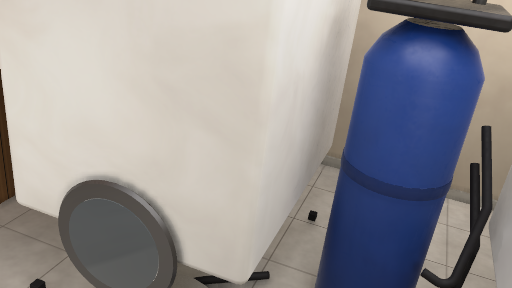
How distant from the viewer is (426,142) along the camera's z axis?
186.3 centimetres

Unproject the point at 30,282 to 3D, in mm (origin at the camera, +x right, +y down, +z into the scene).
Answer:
(-1146, 704, 2355)

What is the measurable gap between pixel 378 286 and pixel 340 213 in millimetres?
383

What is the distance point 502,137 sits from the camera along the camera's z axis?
11.109 feet

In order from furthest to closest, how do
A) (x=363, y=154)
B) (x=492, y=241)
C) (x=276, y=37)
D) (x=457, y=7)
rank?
1. (x=492, y=241)
2. (x=363, y=154)
3. (x=457, y=7)
4. (x=276, y=37)

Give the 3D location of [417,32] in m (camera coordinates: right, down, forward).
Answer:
(0.635, -0.439, 1.824)

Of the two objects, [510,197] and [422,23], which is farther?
[510,197]

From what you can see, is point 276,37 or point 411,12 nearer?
point 276,37

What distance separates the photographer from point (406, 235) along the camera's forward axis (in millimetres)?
2056

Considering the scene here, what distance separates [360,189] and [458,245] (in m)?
1.442

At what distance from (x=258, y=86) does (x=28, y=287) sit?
1728mm

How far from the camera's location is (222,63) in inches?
55.30

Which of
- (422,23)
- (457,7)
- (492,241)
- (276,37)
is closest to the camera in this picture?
(276,37)

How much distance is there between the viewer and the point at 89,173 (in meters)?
1.777

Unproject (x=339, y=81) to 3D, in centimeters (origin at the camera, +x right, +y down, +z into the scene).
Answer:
(45.9, -34.4, 254.9)

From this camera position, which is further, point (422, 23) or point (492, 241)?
point (492, 241)

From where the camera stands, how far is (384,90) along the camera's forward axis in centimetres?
186.3

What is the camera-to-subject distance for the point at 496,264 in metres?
1.968

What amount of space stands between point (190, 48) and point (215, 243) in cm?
69.9

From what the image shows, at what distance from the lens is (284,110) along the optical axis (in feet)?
5.201

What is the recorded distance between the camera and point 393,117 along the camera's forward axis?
186.6 centimetres

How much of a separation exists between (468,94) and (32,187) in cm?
180.3

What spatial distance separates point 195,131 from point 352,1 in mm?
1219
